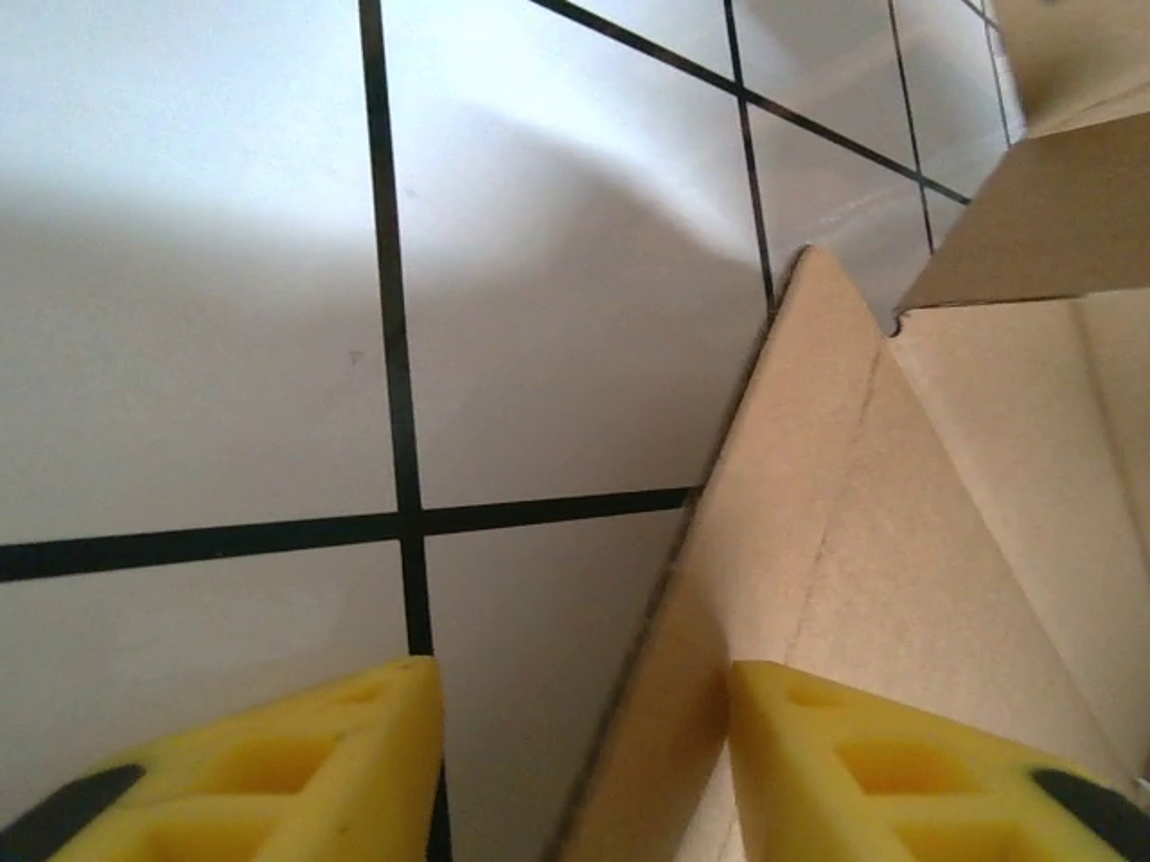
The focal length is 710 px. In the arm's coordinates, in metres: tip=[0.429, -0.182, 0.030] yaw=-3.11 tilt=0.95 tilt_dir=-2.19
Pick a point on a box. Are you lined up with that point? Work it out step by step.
Box: pixel (992, 584)
Where the gripper would land if lowered straight down: (495, 682)
Error right in the picture ≈ 0.172 m
Error up in the picture ≈ 0.019 m
Picture right, in the arm's axes = (cos(yaw), sin(yaw)) = (cos(-3.11), sin(-3.11)) = (-1.000, -0.032)
Picture up, in the arm's axes = (-sin(yaw), cos(yaw)) = (0.032, -1.000)
Move = error right * picture right + error up * picture up = 0.172 * (-1.000, -0.032) + 0.019 * (0.032, -1.000) = (-0.171, -0.025) m
New position = tip + move = (0.429, -0.182) + (-0.171, -0.025) = (0.258, -0.207) m
Distance to move = sqrt((-0.171)^2 + (-0.025)^2) = 0.173 m
Lined up (within 0.02 m)? 0.173 >= 0.02, so no
